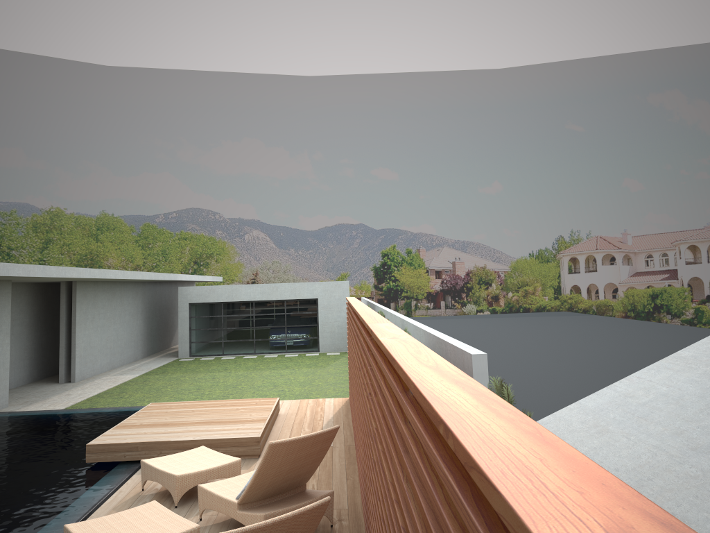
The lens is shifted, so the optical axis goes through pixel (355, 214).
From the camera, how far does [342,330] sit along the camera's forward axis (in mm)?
24367

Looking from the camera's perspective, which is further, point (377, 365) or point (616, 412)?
point (616, 412)

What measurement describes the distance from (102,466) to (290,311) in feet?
57.4

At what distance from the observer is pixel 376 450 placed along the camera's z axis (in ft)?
10.2

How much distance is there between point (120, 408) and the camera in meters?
10.5

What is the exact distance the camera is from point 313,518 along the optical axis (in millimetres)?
3308

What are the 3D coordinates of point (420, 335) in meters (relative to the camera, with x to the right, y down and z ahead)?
(1.24, 2.28, 11.62)

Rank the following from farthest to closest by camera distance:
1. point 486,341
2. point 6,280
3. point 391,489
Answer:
point 486,341 > point 6,280 > point 391,489

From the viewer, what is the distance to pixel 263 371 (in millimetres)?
19180

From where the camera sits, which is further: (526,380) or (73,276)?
(526,380)

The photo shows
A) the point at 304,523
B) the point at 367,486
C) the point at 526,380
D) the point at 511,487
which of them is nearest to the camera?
the point at 511,487

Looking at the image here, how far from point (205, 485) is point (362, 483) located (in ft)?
4.50

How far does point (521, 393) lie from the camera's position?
1675 centimetres

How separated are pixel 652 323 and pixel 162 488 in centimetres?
3889

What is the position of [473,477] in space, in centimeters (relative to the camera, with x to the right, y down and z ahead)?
(16, 35, 82)

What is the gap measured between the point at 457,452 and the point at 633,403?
33.9 feet

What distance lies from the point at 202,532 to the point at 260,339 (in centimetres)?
1962

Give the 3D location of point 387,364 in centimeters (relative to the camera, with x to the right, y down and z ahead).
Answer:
(13, 60, 245)

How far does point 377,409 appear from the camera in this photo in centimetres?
286

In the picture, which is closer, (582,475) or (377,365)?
(582,475)

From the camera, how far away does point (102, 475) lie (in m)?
6.71

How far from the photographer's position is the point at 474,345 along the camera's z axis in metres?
29.2

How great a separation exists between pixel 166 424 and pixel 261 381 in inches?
367
